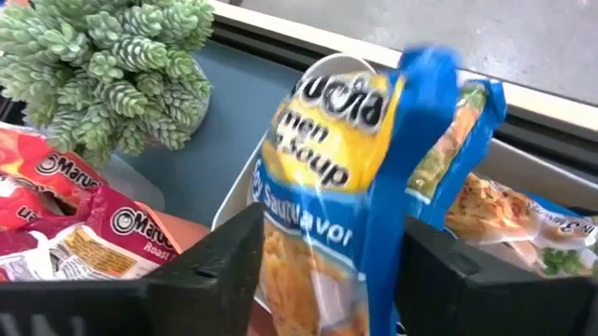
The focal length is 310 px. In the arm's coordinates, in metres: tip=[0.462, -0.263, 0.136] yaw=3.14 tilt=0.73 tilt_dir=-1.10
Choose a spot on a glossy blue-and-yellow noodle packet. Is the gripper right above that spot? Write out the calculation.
Glossy blue-and-yellow noodle packet: pixel (346, 195)
Where the gripper would land: (326, 218)
Error right in the picture: about 0.014 m
Error up in the picture: about 0.003 m
Picture right, in the arm's axes = (cos(yaw), sin(yaw)) = (cos(3.14), sin(3.14)) = (-1.000, 0.002)
Picture up, in the arm's axes = (-sin(yaw), cos(yaw)) = (-0.002, -1.000)
Move = error right * picture right + error up * picture up = 0.014 * (-1.000, 0.002) + 0.003 * (-0.002, -1.000) = (-0.014, -0.003) m
Goal = tip + move = (0.462, -0.263) + (-0.014, -0.003) = (0.448, -0.266) m
Length of the move = sqrt((-0.014)^2 + (-0.003)^2) = 0.014 m
Lined up (within 0.02 m)? 0.014 < 0.02, so yes
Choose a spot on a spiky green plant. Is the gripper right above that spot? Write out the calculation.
Spiky green plant: pixel (111, 64)
Where the gripper would land: (326, 218)
Error right in the picture: about -0.127 m
Error up in the picture: about 0.094 m
Picture right, in the arm's axes = (cos(yaw), sin(yaw)) = (cos(3.14), sin(3.14)) = (-1.000, 0.002)
Picture up, in the arm's axes = (-sin(yaw), cos(yaw)) = (-0.002, -1.000)
Move = error right * picture right + error up * picture up = -0.127 * (-1.000, 0.002) + 0.094 * (-0.002, -1.000) = (0.127, -0.094) m
Goal = tip + move = (0.462, -0.263) + (0.127, -0.094) = (0.589, -0.357) m
Length of the move = sqrt(0.127^2 + (-0.094)^2) = 0.158 m
Lined up (within 0.02 m)? 0.158 >= 0.02, so no
